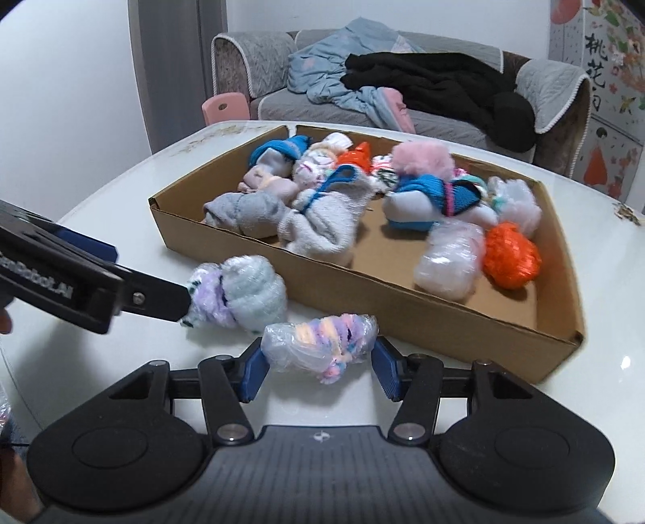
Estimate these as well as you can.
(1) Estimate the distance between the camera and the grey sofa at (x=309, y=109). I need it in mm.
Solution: Around 1058mm.
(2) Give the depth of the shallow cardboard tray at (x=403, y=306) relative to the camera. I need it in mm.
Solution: Roughly 146mm.
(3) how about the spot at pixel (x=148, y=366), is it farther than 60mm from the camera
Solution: Yes
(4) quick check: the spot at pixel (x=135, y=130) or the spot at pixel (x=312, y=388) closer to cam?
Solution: Should be the spot at pixel (x=312, y=388).
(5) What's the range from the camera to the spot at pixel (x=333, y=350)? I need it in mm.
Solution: Roughly 123mm from the viewpoint.
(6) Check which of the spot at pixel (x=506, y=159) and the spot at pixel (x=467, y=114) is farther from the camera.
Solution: The spot at pixel (x=467, y=114) is further away.
